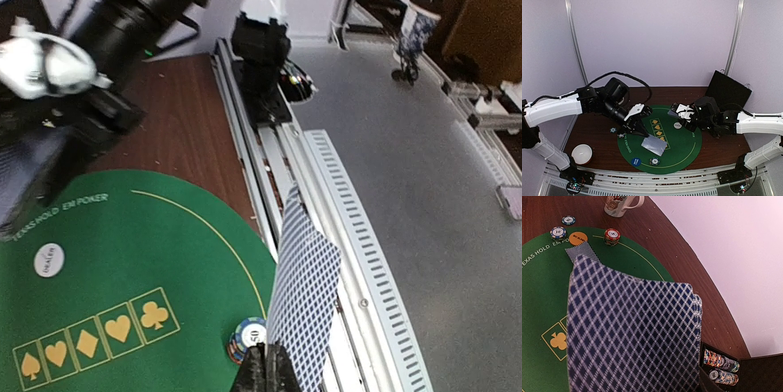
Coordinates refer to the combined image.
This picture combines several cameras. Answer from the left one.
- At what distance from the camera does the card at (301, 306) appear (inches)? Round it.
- 4 in
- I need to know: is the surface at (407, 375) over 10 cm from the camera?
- Yes
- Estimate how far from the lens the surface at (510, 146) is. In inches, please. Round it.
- 21 in
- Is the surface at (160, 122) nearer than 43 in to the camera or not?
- Yes
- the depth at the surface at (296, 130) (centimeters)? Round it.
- 47 cm
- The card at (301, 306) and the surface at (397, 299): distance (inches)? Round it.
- 11 in
